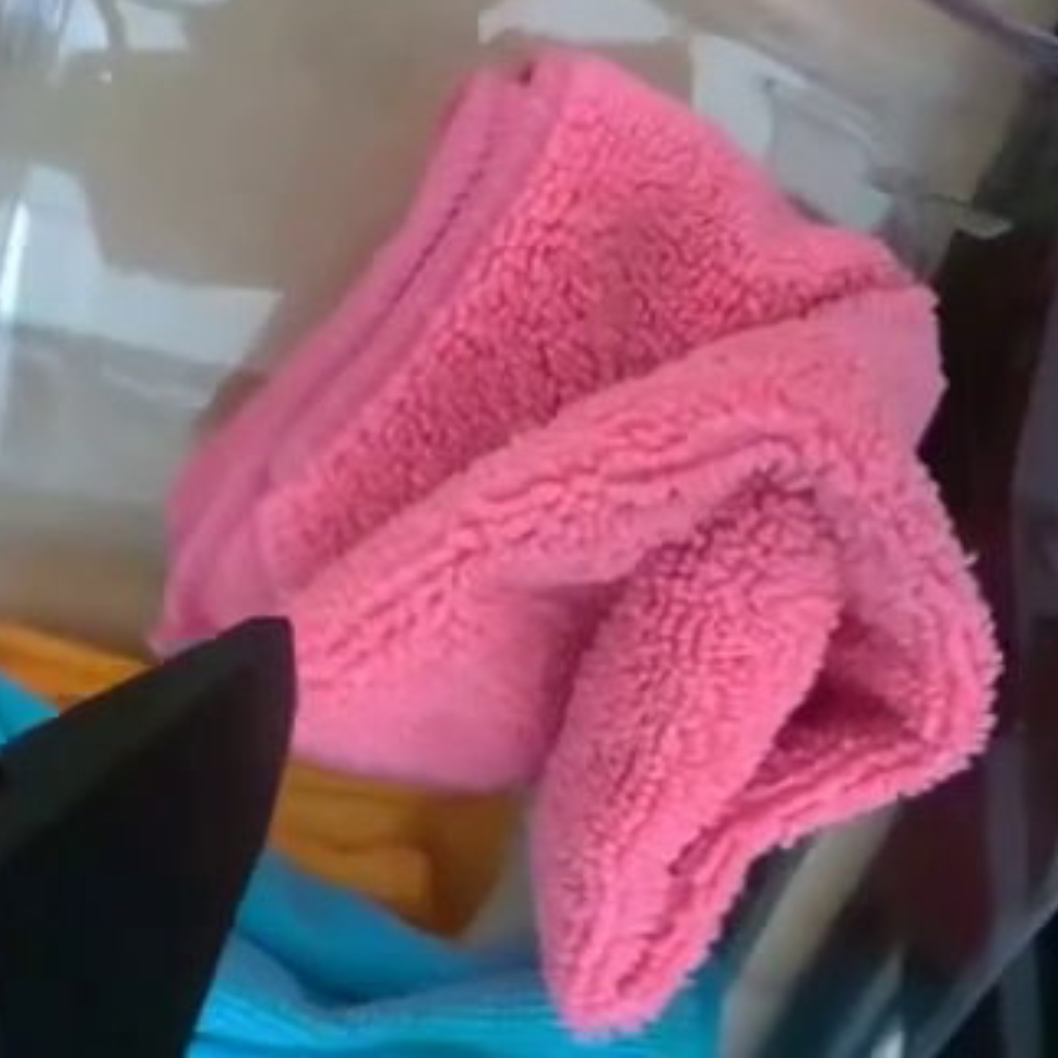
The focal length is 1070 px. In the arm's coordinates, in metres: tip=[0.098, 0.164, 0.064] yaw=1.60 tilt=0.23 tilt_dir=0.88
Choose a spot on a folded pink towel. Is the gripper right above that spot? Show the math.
Folded pink towel: at (617, 633)
Going straight down, the gripper lands at: (646, 572)
Error right in the picture ≈ -0.003 m
Error up in the picture ≈ -0.010 m
Picture right, in the arm's axes = (cos(yaw), sin(yaw)) = (cos(1.60), sin(1.60)) = (-0.029, 1.000)
Picture up, in the arm's axes = (-sin(yaw), cos(yaw)) = (-1.000, -0.029)
Move = error right * picture right + error up * picture up = -0.003 * (-0.029, 1.000) + (-0.010) * (-1.000, -0.029) = (0.010, -0.003) m
Target = tip + move = (0.098, 0.164) + (0.010, -0.003) = (0.108, 0.161) m
Length of the move = sqrt(0.010^2 + (-0.003)^2) = 0.010 m
Lined up (within 0.02 m)? 0.010 < 0.02, so yes
